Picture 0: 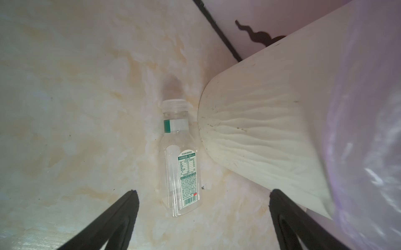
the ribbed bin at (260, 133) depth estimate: 6.4 inches
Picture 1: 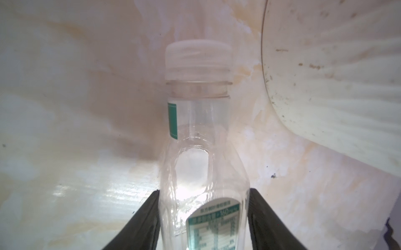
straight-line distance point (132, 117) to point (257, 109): 4.7 inches
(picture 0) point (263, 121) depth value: 6.2 inches
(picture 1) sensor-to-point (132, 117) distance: 4.2 inches
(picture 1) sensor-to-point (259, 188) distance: 6.9 inches
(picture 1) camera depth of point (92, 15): 3.4 inches
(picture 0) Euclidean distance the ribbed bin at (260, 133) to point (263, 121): 0.6 inches
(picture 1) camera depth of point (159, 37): 4.0 inches
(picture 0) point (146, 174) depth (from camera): 9.1 inches
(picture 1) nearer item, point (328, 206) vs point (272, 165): point (272, 165)
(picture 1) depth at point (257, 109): 5.9 inches
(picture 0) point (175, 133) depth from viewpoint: 8.4 inches
